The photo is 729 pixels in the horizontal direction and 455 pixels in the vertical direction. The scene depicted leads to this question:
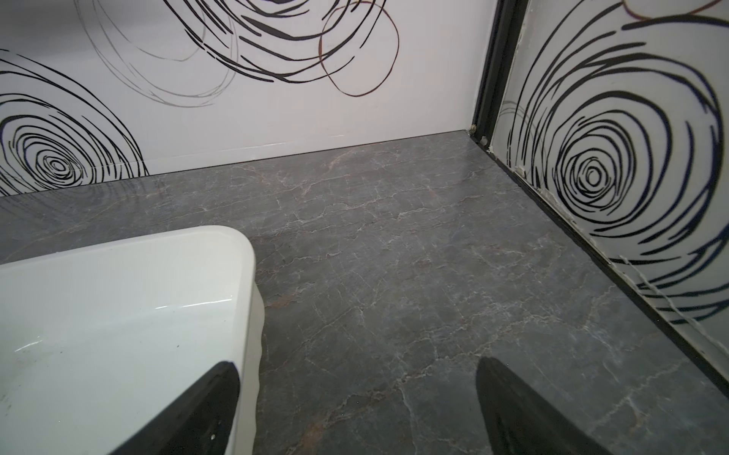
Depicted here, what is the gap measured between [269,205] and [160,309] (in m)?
0.16

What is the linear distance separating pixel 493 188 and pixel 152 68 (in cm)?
51.4

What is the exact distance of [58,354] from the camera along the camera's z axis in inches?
8.18

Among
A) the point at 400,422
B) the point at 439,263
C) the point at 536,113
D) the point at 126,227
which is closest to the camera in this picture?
the point at 400,422

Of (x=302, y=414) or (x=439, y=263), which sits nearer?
(x=302, y=414)

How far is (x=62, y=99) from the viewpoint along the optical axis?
0.40 metres

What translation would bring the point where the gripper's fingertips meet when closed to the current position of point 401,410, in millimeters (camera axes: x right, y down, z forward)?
(28, 60, 69)

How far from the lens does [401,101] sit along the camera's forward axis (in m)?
0.43

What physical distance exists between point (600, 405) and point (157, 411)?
28.6cm

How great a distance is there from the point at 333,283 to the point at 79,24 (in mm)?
483

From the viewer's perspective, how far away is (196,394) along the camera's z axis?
0.07 meters

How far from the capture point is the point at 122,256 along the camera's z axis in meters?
0.20

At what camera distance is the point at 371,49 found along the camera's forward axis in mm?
389

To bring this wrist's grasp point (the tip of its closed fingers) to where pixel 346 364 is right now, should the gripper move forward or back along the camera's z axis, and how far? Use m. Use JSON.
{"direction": "forward", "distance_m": 0.092}

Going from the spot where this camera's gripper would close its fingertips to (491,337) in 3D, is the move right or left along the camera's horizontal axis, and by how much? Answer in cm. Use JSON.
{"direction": "right", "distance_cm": 10.1}

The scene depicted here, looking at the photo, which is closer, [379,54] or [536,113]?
[536,113]

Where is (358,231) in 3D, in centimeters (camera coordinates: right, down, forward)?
(0.2, 0.5, 28.7)

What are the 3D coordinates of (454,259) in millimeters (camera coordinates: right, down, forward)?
(93, 30, 246)

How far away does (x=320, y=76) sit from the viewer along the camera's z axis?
0.40 meters

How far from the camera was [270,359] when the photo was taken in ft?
0.64

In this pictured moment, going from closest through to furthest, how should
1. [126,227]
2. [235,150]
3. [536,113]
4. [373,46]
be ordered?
[126,227] → [536,113] → [373,46] → [235,150]

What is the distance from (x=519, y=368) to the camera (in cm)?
17.6

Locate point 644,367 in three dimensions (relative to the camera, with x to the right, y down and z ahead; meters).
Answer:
(0.191, 0.087, 0.169)

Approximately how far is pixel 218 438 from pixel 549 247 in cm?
28.6

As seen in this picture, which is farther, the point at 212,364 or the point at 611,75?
the point at 611,75

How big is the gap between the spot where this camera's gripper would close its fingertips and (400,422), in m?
0.10

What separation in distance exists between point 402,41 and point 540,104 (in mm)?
214
